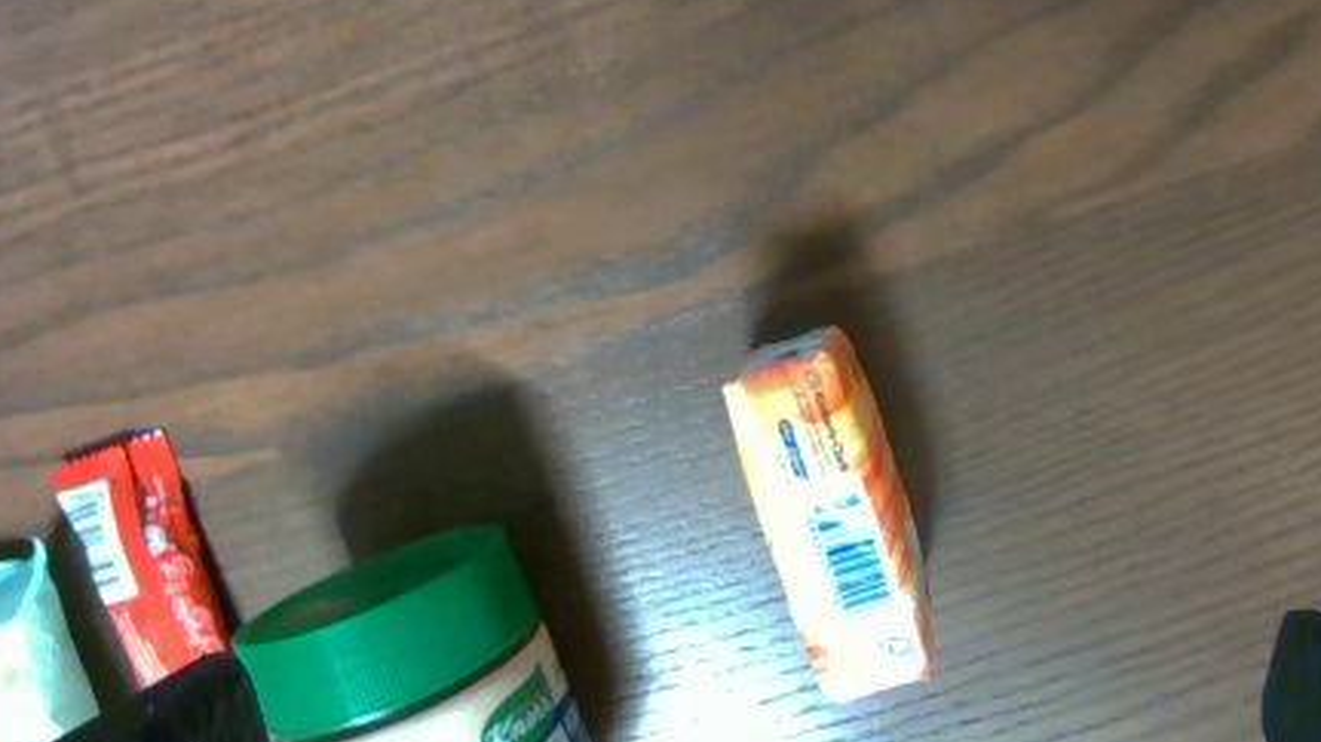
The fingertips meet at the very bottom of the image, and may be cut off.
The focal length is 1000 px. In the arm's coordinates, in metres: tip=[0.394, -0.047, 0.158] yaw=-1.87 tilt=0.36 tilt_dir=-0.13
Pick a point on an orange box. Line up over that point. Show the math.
Orange box: pixel (813, 443)
Where the gripper would land: (774, 484)
Gap right in the image ~ 0.007 m
Gap up in the image ~ 0.010 m
Image right, in the arm's axes = (cos(yaw), sin(yaw)) = (cos(-1.87), sin(-1.87)) = (-0.295, -0.956)
Image up, in the arm's axes = (-sin(yaw), cos(yaw)) = (0.956, -0.295)
Move = gap right * image right + gap up * image up = 0.007 * (-0.295, -0.956) + 0.010 * (0.956, -0.295) = (0.007, -0.010) m
Target = tip + move = (0.394, -0.047) + (0.007, -0.010) = (0.401, -0.057) m
Distance to move = sqrt(0.007**2 + (-0.010)**2) = 0.012 m
Lined up before the move (within 0.02 m)? 0.012 < 0.02, so yes
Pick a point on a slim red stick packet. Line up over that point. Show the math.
Slim red stick packet: pixel (118, 482)
Where the gripper would land: (774, 484)
Gap right in the image ~ -0.180 m
Gap up in the image ~ -0.013 m
Image right, in the arm's axes = (cos(yaw), sin(yaw)) = (cos(-1.87), sin(-1.87)) = (-0.295, -0.956)
Image up, in the arm's axes = (-sin(yaw), cos(yaw)) = (0.956, -0.295)
Move = gap right * image right + gap up * image up = -0.180 * (-0.295, -0.956) + (-0.013) * (0.956, -0.295) = (0.041, 0.176) m
Target = tip + move = (0.394, -0.047) + (0.041, 0.176) = (0.435, 0.129) m
Distance to move = sqrt(0.041**2 + 0.176**2) = 0.181 m
Lined up before the move (within 0.02 m)? 0.181 >= 0.02, so no
